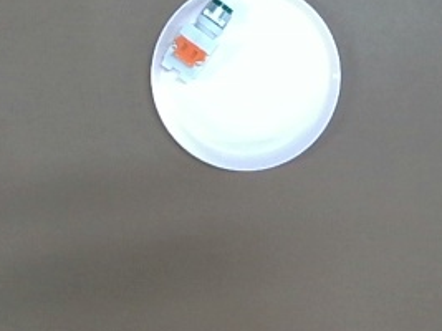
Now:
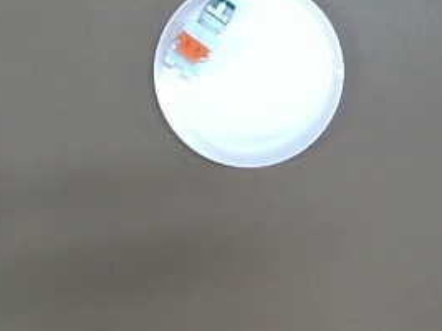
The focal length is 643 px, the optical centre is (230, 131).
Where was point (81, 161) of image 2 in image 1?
[79, 164]
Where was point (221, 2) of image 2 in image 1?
[217, 6]
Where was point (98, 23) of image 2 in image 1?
[95, 27]
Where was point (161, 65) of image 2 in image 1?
[158, 69]
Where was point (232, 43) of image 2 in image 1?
[229, 47]
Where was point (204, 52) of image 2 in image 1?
[201, 55]
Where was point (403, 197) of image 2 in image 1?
[399, 201]
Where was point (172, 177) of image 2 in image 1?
[170, 181]
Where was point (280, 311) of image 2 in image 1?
[277, 315]
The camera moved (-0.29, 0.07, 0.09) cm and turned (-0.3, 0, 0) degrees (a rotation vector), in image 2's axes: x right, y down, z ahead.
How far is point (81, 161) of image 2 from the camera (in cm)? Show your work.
Same point in image 1: (79, 164)
Lens distortion: small
Without the rotation = (79, 164) rotated by (0.3, 0, 0) degrees = (79, 161)
Shift in x = 79 - 81 = -2 px, too small to triangulate
Estimated depth ≈ 65.5 cm
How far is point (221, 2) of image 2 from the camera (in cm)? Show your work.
Same point in image 1: (217, 6)
Lens distortion: small
Without the rotation = (217, 6) rotated by (0.3, 0, 0) degrees = (217, 3)
Shift in x = 217 - 221 = -4 px, too small to triangulate
Estimated depth ≈ 61.0 cm
